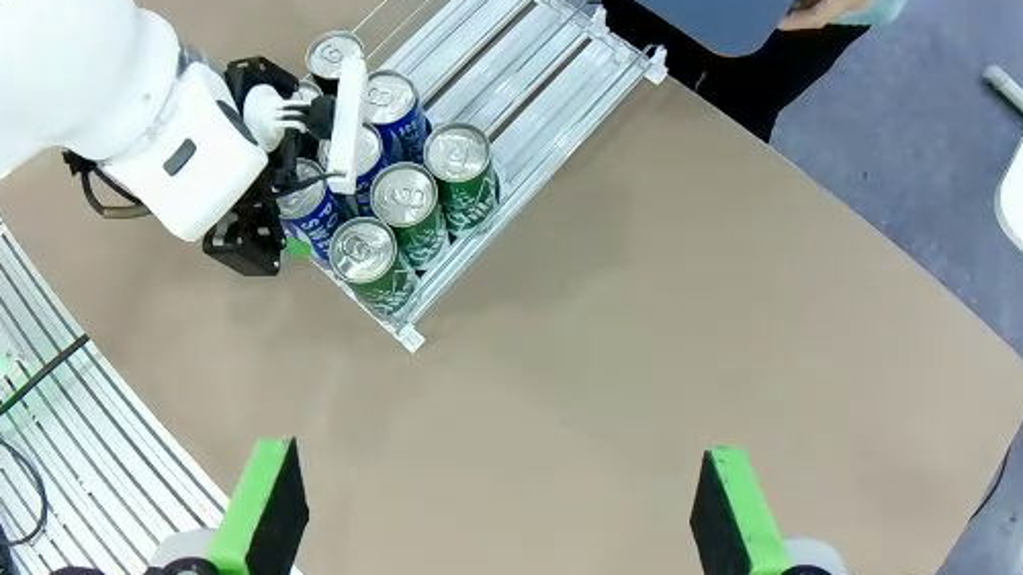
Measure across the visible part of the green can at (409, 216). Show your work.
True size ~ 4.1 cm
Edges: (392, 228), (437, 197)
Apparent size = sqrt((437 - 392)**2 + (228 - 197)**2) = 55 px
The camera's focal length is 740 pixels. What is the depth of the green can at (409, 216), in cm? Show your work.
Distance = focal length * true size / apparent size = 740 * 4.1 / 55 = 55.2 cm
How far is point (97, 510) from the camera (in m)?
0.759
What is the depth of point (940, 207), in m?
1.581
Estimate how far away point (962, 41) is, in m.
1.704
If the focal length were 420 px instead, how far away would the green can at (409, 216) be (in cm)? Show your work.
Distance = focal length * true size / apparent size = 420 * 4.1 / 55 = 31.3 cm
